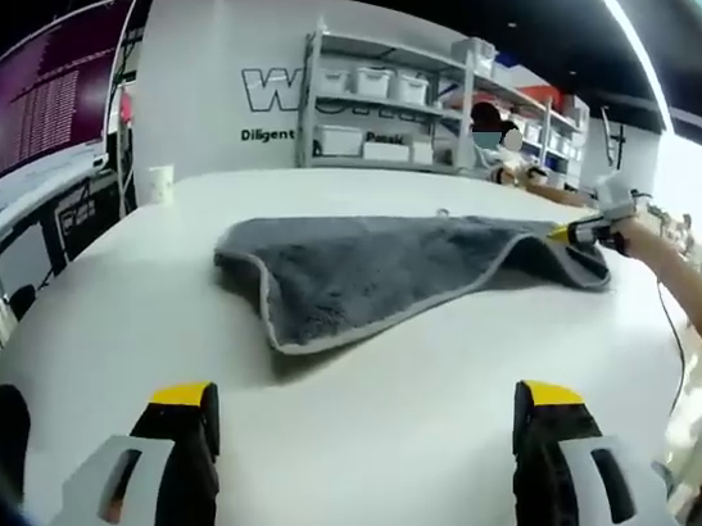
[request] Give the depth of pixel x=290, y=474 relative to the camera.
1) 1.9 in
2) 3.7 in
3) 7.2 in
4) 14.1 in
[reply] 2
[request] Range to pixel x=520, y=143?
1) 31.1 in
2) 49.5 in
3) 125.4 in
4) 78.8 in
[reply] 4
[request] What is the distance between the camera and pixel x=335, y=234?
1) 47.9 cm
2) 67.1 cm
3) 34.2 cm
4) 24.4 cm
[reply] 3
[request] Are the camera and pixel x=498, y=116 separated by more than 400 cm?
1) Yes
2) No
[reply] 2
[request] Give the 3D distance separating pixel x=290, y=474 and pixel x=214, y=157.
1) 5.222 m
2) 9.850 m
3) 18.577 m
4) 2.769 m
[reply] 4
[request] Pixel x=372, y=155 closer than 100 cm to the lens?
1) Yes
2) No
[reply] 2
